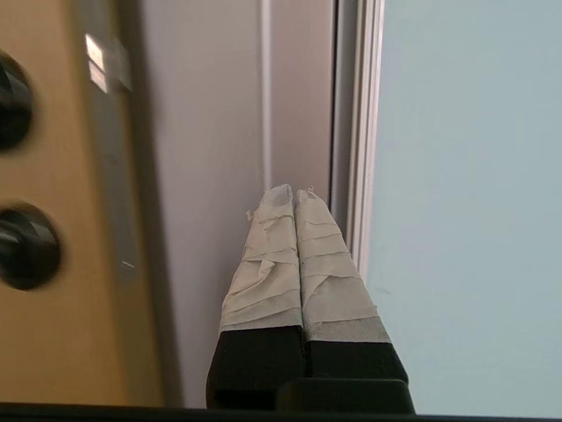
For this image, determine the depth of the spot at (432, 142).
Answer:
32.0 centimetres
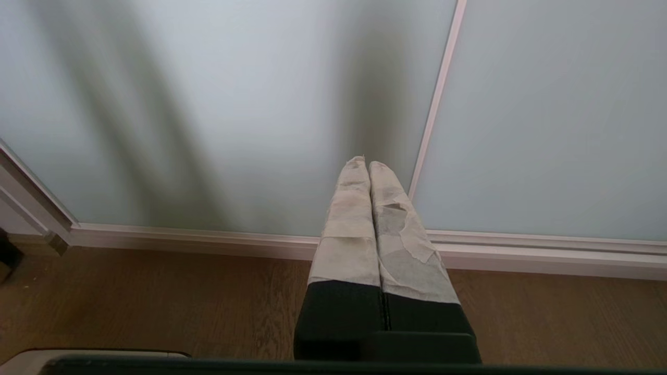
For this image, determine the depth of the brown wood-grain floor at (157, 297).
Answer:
80.9 centimetres
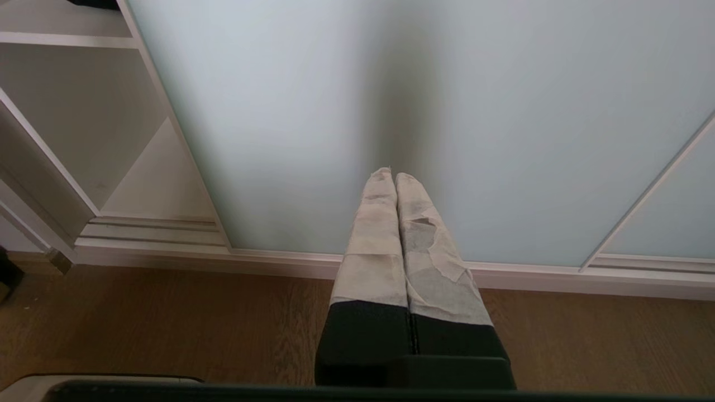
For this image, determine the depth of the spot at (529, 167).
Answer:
63.1 centimetres
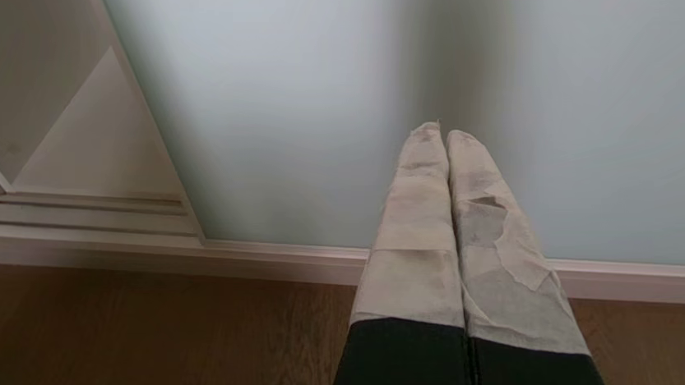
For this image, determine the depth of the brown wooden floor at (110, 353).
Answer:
84.3 centimetres
